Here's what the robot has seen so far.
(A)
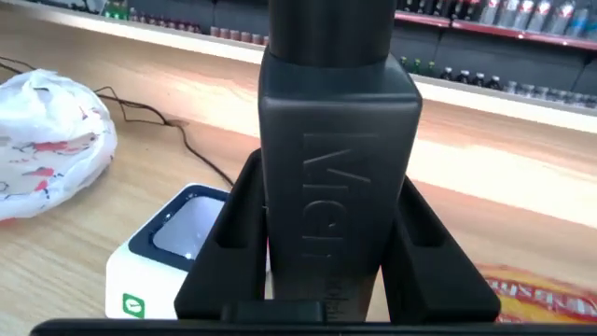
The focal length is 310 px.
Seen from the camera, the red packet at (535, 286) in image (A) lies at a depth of 23.2cm.
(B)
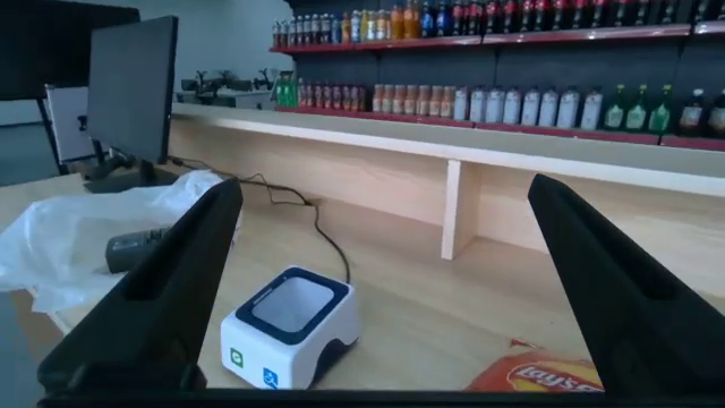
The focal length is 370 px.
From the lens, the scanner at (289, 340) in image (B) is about 32.6cm away.
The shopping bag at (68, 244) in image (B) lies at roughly 53.4cm from the camera.
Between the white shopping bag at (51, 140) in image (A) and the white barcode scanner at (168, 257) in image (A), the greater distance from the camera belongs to the white shopping bag.
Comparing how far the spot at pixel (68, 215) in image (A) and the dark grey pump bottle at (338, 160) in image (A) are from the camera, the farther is the spot at pixel (68, 215) in image (A).
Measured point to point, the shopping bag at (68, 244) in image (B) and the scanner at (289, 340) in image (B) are 42.3cm apart.
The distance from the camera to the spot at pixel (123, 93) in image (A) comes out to 66.9cm.
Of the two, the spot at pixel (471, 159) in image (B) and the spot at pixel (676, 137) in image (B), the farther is the spot at pixel (676, 137) in image (B).
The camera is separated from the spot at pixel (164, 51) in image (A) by 61.2cm.
